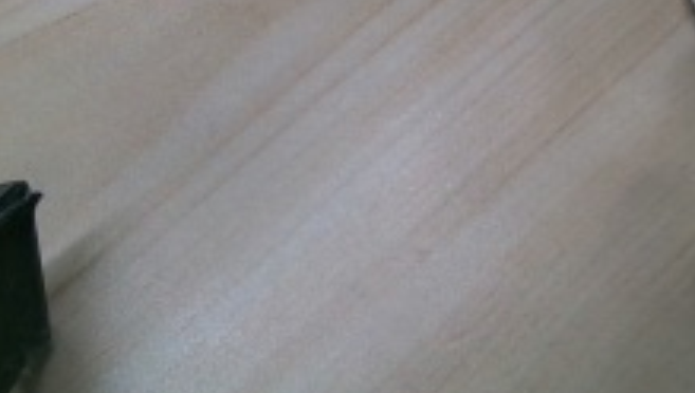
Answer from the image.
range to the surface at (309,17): 12 cm.
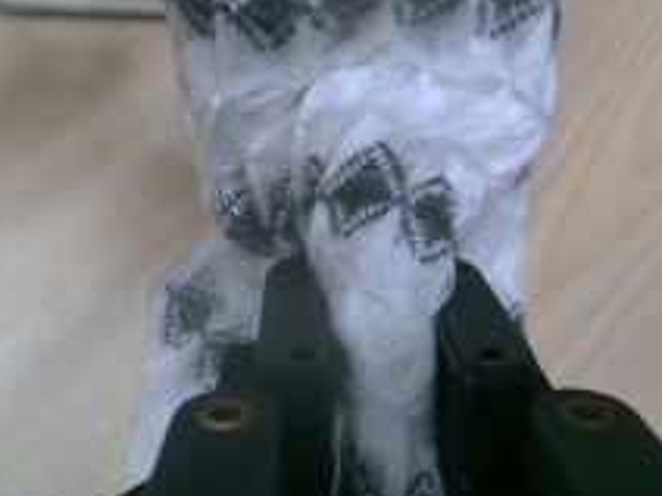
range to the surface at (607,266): 15 cm.
